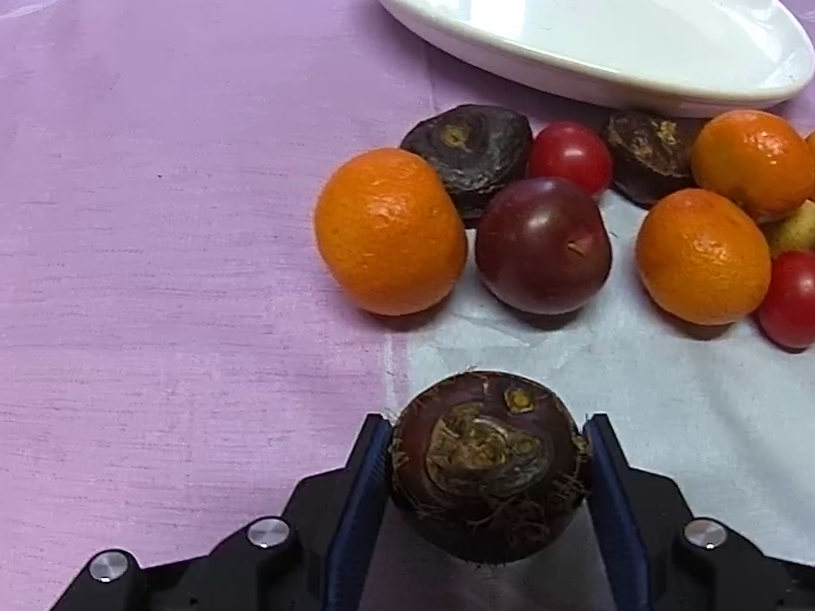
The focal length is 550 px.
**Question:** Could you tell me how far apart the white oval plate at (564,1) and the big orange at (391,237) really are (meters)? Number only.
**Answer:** 0.222

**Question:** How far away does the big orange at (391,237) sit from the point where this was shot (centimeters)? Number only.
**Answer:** 13.1

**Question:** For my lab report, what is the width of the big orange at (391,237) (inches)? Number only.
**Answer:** 1.4

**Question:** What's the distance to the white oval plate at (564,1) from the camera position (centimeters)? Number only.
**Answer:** 27.7

